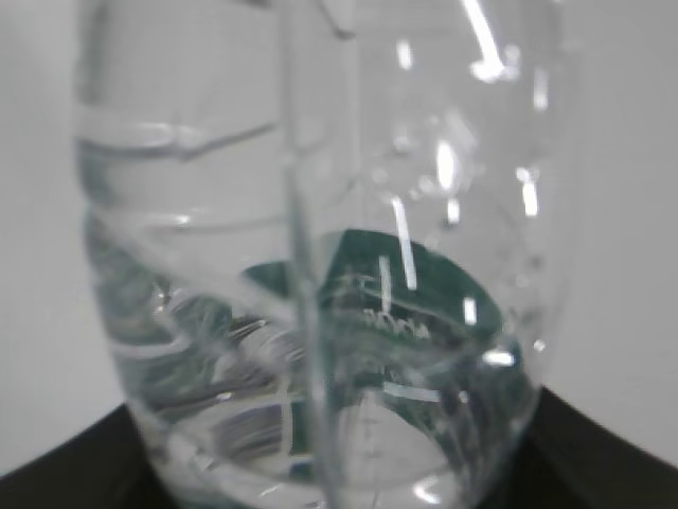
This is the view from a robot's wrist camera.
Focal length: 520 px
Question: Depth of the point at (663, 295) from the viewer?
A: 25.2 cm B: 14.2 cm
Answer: A

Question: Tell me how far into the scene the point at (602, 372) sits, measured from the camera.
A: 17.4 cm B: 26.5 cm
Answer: B

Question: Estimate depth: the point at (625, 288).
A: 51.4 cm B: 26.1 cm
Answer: B

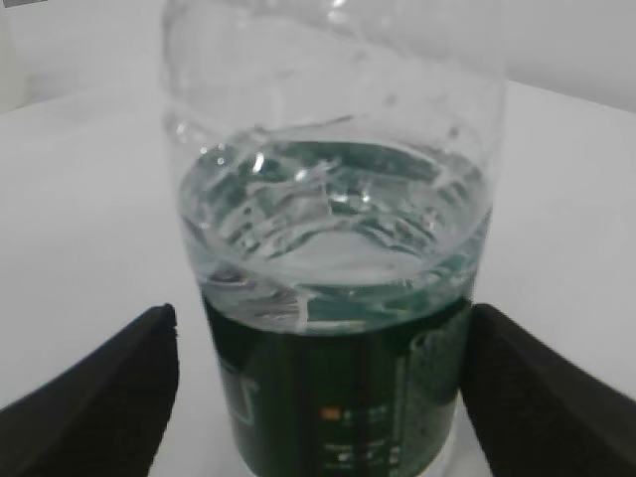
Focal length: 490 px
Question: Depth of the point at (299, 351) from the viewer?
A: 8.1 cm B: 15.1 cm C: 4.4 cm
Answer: A

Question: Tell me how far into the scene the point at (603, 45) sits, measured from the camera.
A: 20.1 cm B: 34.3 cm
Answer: B

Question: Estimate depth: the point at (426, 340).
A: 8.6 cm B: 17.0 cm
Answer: A

